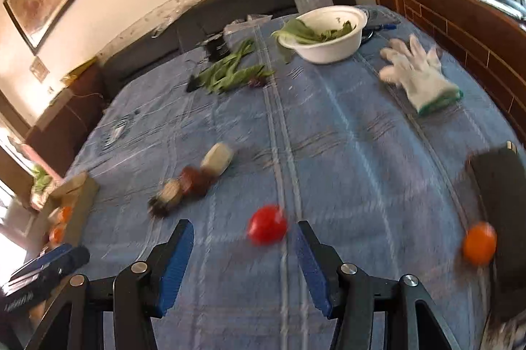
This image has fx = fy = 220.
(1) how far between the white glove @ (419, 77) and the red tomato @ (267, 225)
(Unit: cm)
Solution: 24.2
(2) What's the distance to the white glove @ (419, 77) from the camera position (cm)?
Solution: 18.2
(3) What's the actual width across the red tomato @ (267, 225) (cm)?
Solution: 3.0
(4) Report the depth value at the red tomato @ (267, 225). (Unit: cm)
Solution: 16.3
